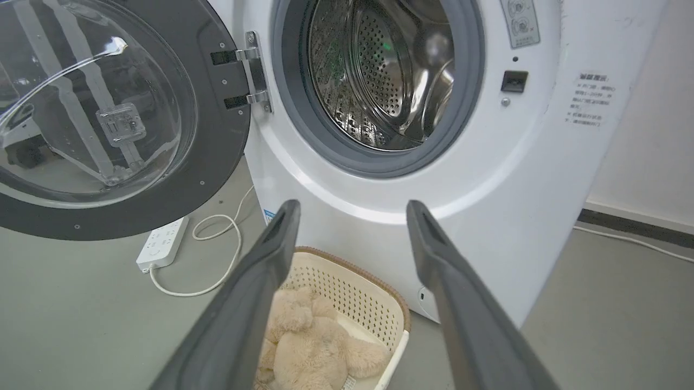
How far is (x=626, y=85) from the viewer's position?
21.9cm

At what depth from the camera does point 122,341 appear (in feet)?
1.907

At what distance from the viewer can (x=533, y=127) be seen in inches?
11.23

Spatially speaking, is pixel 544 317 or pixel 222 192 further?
pixel 222 192

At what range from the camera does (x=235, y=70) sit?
45.9 centimetres

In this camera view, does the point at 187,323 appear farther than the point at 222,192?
No

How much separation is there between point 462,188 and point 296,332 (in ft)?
1.158

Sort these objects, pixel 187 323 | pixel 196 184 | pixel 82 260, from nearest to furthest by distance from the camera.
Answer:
1. pixel 196 184
2. pixel 187 323
3. pixel 82 260

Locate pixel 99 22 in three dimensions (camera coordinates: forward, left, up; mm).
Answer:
(318, 308, 212)

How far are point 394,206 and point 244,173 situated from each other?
3.126ft

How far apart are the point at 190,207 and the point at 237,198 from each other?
553 millimetres

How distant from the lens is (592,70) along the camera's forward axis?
22.7 cm

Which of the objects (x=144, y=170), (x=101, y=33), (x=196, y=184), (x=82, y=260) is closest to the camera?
(x=101, y=33)

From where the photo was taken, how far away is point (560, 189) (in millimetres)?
289

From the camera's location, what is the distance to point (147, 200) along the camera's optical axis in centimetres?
47.4

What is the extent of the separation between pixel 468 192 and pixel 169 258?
825 millimetres

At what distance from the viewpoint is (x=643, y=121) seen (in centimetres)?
59.9

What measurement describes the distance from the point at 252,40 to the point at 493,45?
0.386 meters

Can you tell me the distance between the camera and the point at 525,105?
28.5 cm

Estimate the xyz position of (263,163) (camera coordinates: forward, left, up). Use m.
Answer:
(0.598, 0.182, 0.064)

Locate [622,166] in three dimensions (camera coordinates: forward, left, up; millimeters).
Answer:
(664, -718, 67)

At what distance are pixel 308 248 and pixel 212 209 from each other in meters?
0.620

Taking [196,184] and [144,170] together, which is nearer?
[144,170]
